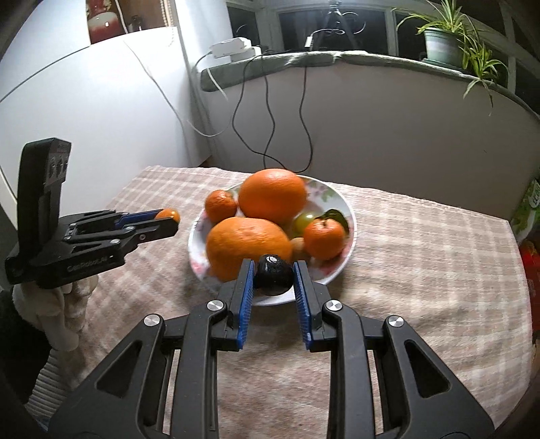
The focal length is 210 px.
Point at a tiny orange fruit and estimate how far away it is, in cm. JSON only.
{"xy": [220, 205], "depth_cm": 21.8}
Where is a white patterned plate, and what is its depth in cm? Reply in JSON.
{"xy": [323, 197], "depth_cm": 24.2}
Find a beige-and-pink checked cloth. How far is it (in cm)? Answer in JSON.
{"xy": [443, 267], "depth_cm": 16.7}
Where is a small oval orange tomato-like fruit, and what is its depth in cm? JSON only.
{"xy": [167, 212], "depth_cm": 18.8}
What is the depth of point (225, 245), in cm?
15.2
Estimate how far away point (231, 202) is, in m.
0.23
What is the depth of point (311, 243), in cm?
17.1
